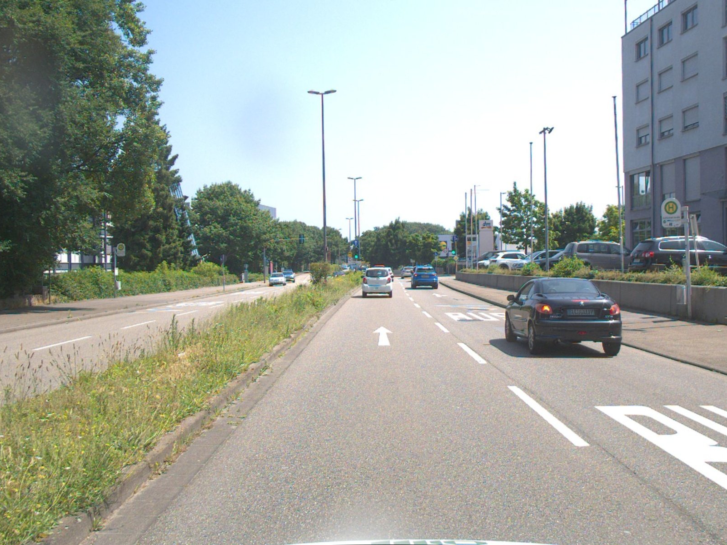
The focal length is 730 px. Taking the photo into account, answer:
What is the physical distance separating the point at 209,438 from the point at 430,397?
9.81 feet

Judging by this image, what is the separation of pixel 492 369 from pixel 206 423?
5337 mm

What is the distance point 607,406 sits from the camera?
819cm

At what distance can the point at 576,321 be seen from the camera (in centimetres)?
1253

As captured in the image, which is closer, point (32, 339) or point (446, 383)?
point (446, 383)

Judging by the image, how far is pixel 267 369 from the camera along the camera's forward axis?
10.7 m

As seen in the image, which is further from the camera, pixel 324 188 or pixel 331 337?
pixel 324 188

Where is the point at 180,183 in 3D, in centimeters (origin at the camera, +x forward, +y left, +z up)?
(7812, 1931, 896)

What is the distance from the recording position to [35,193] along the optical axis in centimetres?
2818

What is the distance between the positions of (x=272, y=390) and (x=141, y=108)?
26.8m

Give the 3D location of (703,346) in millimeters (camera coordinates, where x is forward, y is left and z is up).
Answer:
(13827, -6513, -1351)

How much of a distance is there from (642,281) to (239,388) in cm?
1831

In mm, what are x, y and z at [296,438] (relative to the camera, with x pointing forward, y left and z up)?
(6914, 625, -1484)

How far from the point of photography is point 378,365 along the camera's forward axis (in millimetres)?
11759

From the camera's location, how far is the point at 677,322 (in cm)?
1836

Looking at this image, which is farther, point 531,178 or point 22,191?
point 531,178

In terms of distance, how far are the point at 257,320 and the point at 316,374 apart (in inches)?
131

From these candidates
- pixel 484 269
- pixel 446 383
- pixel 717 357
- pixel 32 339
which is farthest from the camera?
pixel 484 269

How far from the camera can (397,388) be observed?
9.51 meters

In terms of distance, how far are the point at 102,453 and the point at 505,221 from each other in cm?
7434

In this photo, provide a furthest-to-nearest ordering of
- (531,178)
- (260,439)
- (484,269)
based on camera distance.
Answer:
(484,269) → (531,178) → (260,439)

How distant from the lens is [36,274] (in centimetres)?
3378

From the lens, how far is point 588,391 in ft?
30.5
